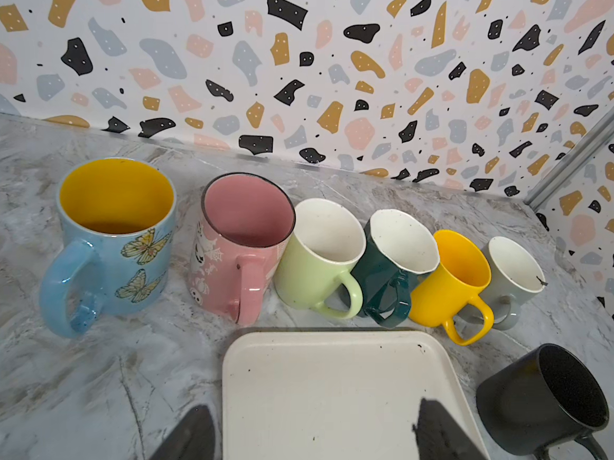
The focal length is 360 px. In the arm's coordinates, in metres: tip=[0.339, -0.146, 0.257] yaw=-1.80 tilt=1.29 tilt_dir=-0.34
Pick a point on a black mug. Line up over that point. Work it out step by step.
Black mug: pixel (541, 403)
Spot straight below the gripper: below the image
Offset right in the image ≈ 0.303 m
Offset up in the image ≈ 0.101 m
Image right, in the arm's axes = (cos(yaw), sin(yaw)) = (cos(-1.80), sin(-1.80)) = (-0.227, -0.974)
Image up, in the arm's axes = (-sin(yaw), cos(yaw)) = (0.974, -0.227)
Move = offset right × image right + offset up × image up = 0.303 × (-0.227, -0.974) + 0.101 × (0.974, -0.227) = (0.030, -0.318) m
Target = tip + move = (0.339, -0.146) + (0.030, -0.318) = (0.369, -0.464) m
Length of the move = √(0.030² + (-0.318)²) = 0.319 m
Lined up before moving (within 0.02 m)? 0.319 ≥ 0.02, so no
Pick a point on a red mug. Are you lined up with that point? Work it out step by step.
Red mug: pixel (249, 216)
Spot straight below the gripper: below the image
Offset right in the image ≈ -0.010 m
Offset up in the image ≈ 0.240 m
Image right, in the arm's axes = (cos(yaw), sin(yaw)) = (cos(-1.80), sin(-1.80)) = (-0.227, -0.974)
Image up, in the arm's axes = (-sin(yaw), cos(yaw)) = (0.974, -0.227)
Move = offset right × image right + offset up × image up = -0.010 × (-0.227, -0.974) + 0.240 × (0.974, -0.227) = (0.236, -0.045) m
Target = tip + move = (0.339, -0.146) + (0.236, -0.045) = (0.575, -0.191) m
Length of the move = √(0.236² + (-0.045)²) = 0.240 m
Lined up (within 0.02 m)? 0.240 ≥ 0.02, so no
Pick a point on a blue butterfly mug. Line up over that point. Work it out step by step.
Blue butterfly mug: pixel (104, 275)
Spot straight below the gripper: below the image
Offset right in the image ≈ -0.113 m
Offset up in the image ≈ 0.148 m
Image right, in the arm's axes = (cos(yaw), sin(yaw)) = (cos(-1.80), sin(-1.80)) = (-0.227, -0.974)
Image up, in the arm's axes = (-sin(yaw), cos(yaw)) = (0.974, -0.227)
Move = offset right × image right + offset up × image up = -0.113 × (-0.227, -0.974) + 0.148 × (0.974, -0.227) = (0.170, 0.076) m
Target = tip + move = (0.339, -0.146) + (0.170, 0.076) = (0.509, -0.070) m
Length of the move = √(0.170² + 0.076²) = 0.186 m
Lined up before moving (within 0.02 m)? 0.186 ≥ 0.02, so no
